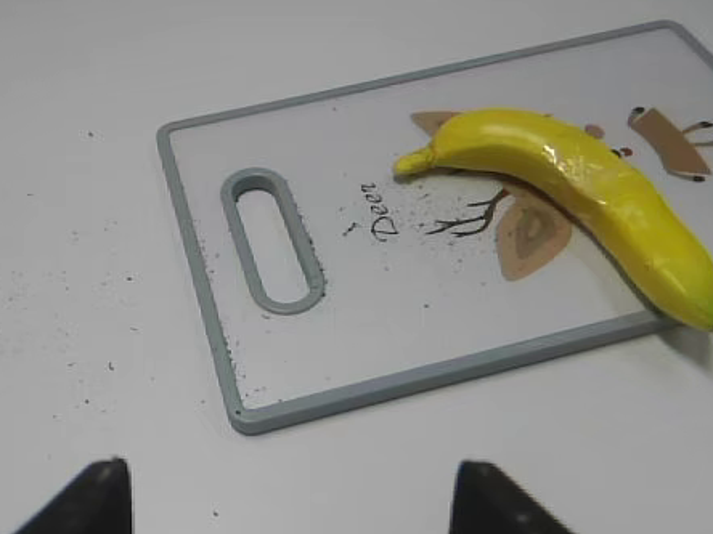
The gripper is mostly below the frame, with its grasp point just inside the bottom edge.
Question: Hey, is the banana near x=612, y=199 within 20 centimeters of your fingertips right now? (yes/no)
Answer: no

